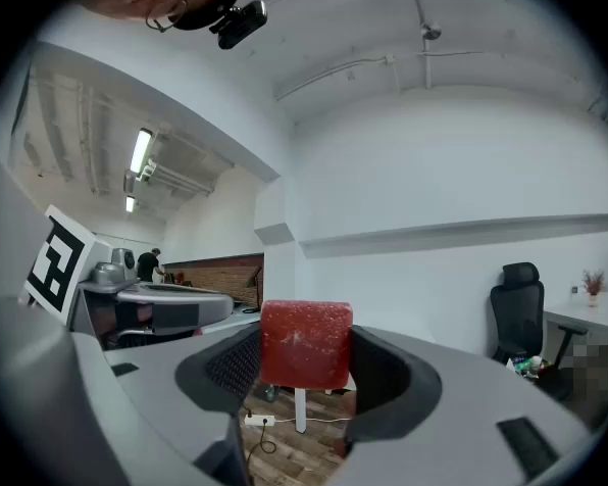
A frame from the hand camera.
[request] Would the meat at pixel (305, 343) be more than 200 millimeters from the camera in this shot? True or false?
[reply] False
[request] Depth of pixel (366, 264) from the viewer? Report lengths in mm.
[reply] 1168
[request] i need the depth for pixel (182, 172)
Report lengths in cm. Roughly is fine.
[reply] 246
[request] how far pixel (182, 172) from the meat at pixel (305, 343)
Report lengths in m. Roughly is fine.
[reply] 3.68
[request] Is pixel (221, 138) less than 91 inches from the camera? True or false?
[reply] True
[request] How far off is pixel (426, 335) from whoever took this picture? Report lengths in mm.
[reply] 820
